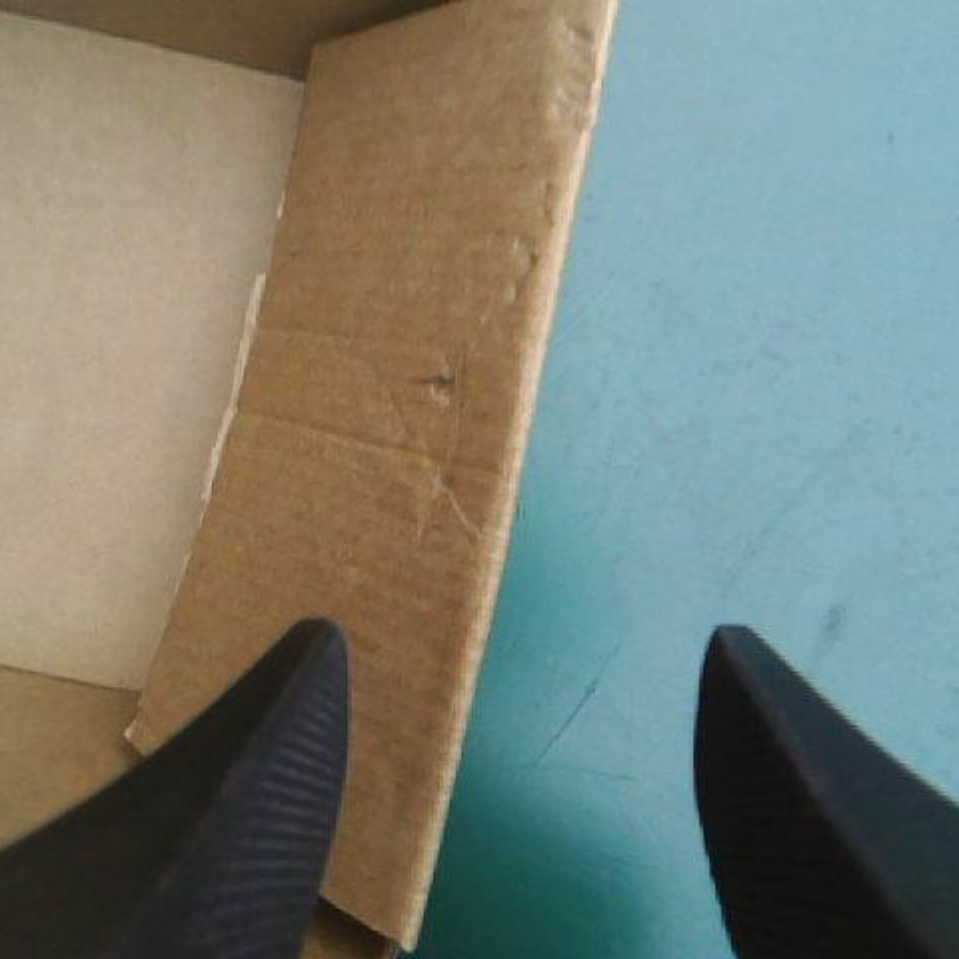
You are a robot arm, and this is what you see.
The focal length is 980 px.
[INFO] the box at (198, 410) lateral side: left
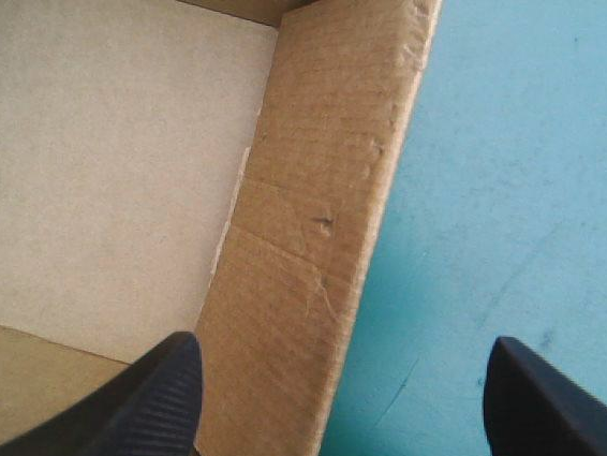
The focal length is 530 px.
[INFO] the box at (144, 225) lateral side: left
